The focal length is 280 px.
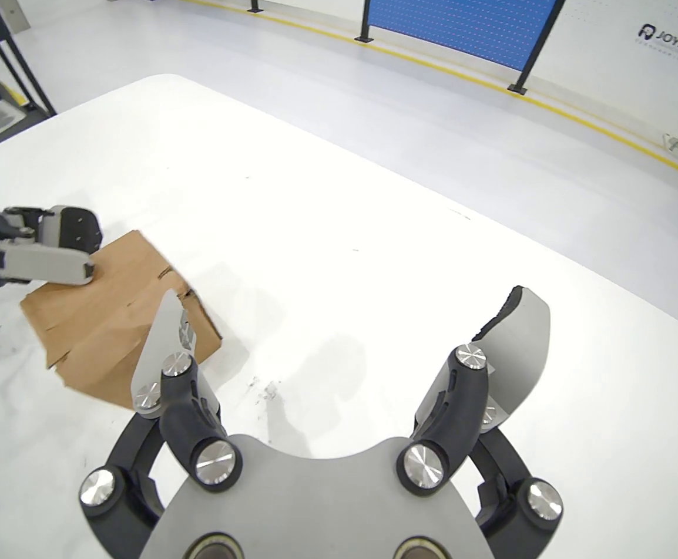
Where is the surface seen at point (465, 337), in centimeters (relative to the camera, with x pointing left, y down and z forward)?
(-11.3, 5.4, 26.2)

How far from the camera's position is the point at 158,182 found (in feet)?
1.15

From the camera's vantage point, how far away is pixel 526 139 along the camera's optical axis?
5.595 ft

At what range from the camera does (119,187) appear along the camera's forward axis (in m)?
0.34

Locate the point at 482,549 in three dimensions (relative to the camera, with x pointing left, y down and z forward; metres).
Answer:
(-0.026, 0.049, 0.050)

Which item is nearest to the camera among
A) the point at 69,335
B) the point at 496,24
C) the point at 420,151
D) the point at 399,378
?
the point at 69,335

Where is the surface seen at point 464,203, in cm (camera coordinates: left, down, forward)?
(-58.7, -35.7, 135.3)

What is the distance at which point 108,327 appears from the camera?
16.5cm

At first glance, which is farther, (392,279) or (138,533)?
(392,279)

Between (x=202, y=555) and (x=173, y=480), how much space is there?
189 mm

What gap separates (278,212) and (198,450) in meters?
0.30

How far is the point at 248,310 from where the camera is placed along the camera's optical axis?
0.26 meters

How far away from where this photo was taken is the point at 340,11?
2.37 metres

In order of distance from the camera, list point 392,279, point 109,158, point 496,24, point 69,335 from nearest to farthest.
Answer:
point 69,335, point 392,279, point 109,158, point 496,24

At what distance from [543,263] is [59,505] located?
47.1 centimetres

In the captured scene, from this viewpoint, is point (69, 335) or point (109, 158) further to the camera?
point (109, 158)

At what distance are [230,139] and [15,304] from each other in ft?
1.03

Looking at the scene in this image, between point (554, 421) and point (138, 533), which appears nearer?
point (138, 533)

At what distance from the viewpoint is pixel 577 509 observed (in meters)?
0.19

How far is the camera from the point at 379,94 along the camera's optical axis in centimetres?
190.4

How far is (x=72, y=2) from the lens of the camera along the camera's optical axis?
2813 mm

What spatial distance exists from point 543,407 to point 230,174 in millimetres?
418

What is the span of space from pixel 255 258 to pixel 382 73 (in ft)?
7.86
